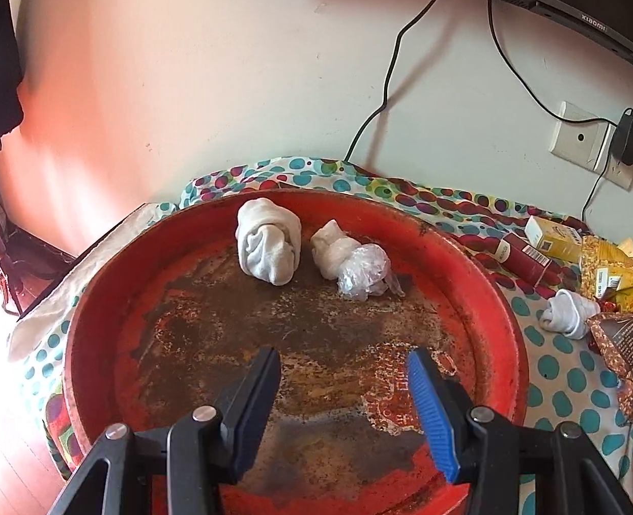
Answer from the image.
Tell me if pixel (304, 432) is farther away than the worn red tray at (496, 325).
nope
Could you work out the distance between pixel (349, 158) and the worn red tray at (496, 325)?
35.0 centimeters
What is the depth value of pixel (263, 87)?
44.7 centimeters
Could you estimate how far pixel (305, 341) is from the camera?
22.3 centimeters
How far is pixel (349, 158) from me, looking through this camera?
47.4 centimeters
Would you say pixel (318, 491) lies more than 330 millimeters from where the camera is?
nope
